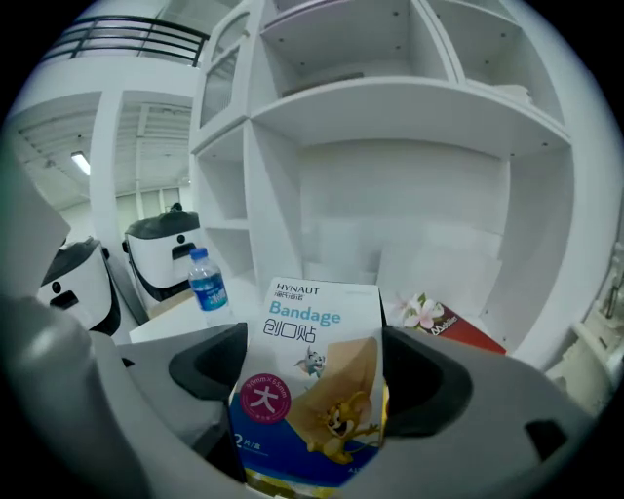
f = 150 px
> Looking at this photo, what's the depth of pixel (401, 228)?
Depth: 43.7 centimetres.
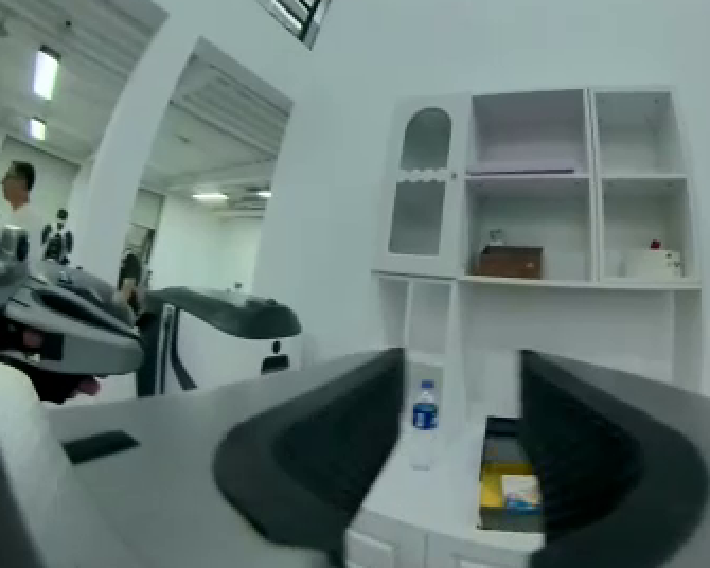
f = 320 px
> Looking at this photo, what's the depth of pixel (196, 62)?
Depth: 186.0 centimetres.
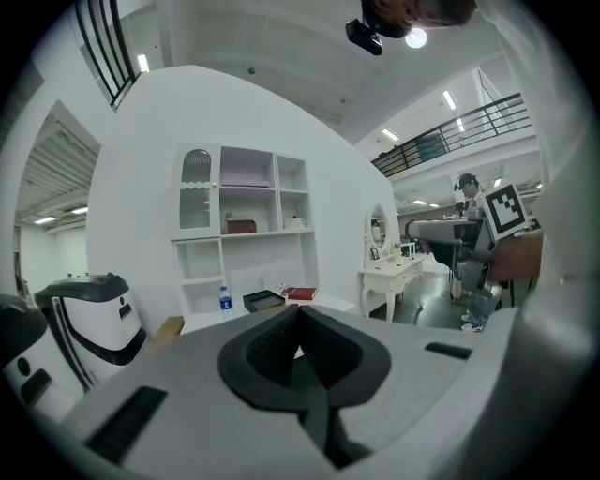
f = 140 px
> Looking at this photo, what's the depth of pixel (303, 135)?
Depth: 145.2 centimetres.
